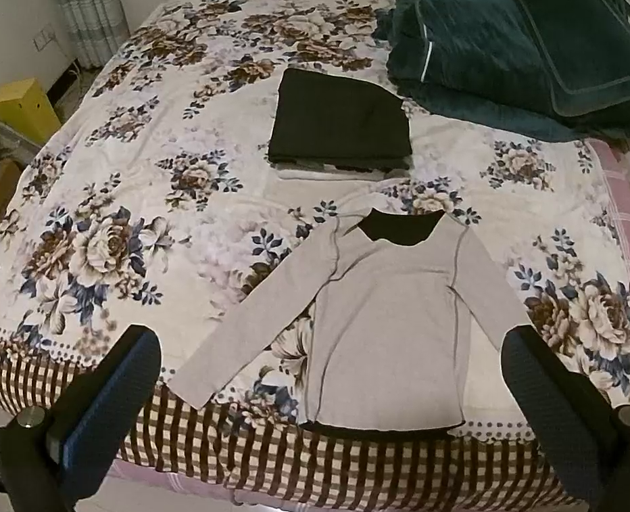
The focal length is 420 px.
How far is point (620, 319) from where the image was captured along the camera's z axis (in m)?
0.764

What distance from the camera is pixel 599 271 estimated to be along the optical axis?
2.736 ft

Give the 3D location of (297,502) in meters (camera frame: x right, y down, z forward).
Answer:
(-0.036, 0.463, 0.678)

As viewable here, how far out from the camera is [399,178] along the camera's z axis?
0.995 meters

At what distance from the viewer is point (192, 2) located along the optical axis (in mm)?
1534

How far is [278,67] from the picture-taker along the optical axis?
1229 millimetres

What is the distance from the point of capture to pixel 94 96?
4.019 ft

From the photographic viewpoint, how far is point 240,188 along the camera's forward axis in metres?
0.982

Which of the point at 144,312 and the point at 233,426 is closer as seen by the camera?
the point at 233,426

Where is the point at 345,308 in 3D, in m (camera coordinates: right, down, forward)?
(0.059, 0.104, 0.813)

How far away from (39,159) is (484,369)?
1355 millimetres

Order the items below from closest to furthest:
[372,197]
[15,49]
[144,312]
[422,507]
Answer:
[422,507] → [144,312] → [372,197] → [15,49]

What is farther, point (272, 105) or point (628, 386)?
point (272, 105)

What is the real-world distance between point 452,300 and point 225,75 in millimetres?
968

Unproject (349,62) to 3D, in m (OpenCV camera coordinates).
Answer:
(0.108, -0.617, 1.224)

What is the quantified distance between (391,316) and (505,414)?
30.1 cm

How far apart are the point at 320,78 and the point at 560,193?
2.320ft

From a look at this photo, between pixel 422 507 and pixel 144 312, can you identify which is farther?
pixel 144 312

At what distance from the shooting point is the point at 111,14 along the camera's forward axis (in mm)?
1810

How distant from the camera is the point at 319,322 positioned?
799 millimetres

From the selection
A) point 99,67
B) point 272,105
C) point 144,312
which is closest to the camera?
point 144,312

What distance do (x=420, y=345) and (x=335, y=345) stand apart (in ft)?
0.534

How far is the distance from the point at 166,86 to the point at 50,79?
1398 mm
